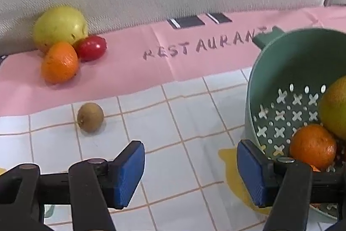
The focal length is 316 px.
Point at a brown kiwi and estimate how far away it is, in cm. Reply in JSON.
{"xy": [91, 116], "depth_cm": 28.6}
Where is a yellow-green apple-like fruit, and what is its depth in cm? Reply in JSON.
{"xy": [59, 25], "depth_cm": 33.8}
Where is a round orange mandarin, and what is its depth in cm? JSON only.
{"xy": [59, 63], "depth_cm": 31.1}
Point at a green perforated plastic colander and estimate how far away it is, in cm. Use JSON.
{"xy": [336, 60], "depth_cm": 32.3}
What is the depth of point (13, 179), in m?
0.08
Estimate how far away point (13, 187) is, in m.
0.08
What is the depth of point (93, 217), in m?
0.07
